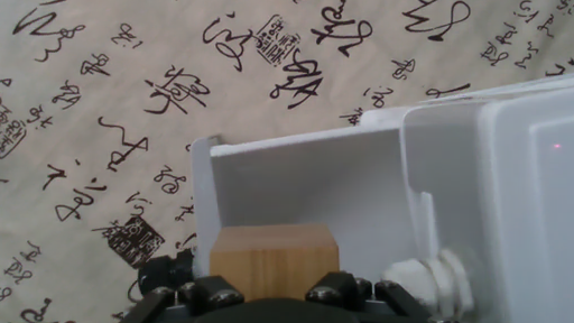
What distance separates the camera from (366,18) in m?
0.376

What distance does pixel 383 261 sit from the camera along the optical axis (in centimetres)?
36.2

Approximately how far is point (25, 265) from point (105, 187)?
0.077m

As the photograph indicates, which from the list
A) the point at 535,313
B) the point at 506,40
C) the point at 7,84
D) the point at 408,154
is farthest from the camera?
the point at 506,40

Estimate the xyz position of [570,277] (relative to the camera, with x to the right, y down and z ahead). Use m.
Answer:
(0.121, 0.049, 0.220)

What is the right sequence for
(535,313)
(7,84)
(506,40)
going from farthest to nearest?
(506,40)
(7,84)
(535,313)

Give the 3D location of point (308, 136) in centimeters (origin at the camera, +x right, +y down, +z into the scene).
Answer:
(1.5, -1.8, 35.0)

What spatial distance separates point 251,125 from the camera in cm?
37.2

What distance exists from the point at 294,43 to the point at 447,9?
0.396ft

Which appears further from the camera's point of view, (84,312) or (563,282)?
(84,312)

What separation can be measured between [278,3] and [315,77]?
61mm

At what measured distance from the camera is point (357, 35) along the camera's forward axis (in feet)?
1.234

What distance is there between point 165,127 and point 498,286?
243 mm

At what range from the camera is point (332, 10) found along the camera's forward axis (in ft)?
1.223

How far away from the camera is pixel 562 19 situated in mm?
393

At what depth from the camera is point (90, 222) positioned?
0.364 meters

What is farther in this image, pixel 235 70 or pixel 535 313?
pixel 235 70

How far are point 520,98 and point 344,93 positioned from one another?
0.175 metres

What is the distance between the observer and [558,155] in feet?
0.704

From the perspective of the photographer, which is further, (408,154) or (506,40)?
(506,40)

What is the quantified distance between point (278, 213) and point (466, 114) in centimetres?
17.4

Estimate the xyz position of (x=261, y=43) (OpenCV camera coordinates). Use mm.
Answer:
(-19, -87, 369)

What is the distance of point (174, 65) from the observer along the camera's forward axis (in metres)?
0.364
